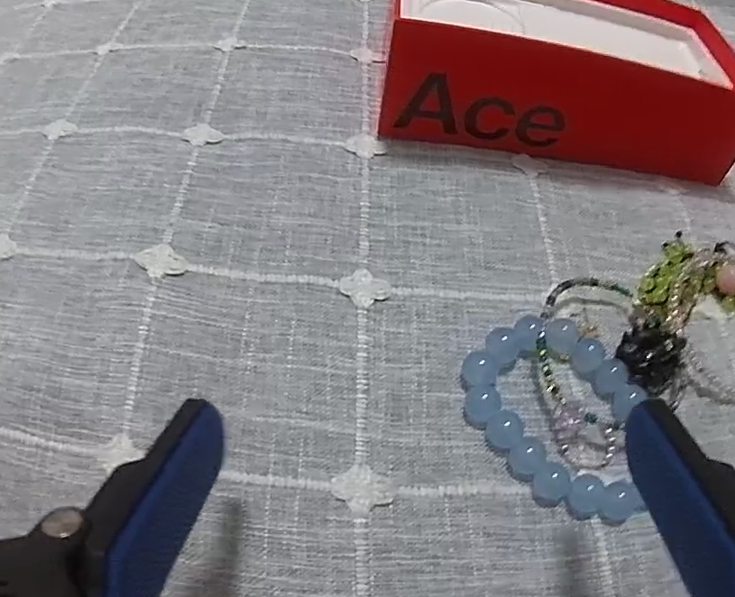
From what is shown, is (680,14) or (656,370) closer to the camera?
(656,370)

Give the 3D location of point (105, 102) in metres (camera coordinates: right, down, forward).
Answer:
(-0.129, -0.092, 0.236)

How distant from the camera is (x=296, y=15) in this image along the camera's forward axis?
11.28 inches

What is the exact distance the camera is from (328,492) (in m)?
0.152

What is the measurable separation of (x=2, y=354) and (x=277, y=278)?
0.342ft

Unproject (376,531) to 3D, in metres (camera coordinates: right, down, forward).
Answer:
(0.001, 0.065, 0.146)

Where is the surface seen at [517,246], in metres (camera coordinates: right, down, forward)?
(0.057, -0.020, 0.206)

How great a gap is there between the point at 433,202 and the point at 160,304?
0.362 feet

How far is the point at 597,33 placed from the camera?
0.242 m

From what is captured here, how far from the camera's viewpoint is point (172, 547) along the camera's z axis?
0.089 metres

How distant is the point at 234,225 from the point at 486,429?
0.115 meters

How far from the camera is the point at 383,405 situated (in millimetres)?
169

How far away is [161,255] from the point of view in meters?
0.190

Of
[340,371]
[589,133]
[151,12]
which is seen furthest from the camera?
[151,12]

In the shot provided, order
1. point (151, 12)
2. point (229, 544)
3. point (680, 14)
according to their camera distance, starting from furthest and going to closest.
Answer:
point (151, 12) → point (680, 14) → point (229, 544)

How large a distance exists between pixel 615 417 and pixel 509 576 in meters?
0.065

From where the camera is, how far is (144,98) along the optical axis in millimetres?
239

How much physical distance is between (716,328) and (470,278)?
0.104m

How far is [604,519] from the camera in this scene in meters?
0.149

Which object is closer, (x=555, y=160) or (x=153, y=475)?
(x=153, y=475)

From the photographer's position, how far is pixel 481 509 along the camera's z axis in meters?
0.152

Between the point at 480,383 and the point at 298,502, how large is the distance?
67 mm

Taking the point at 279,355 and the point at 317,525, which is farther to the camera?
the point at 279,355
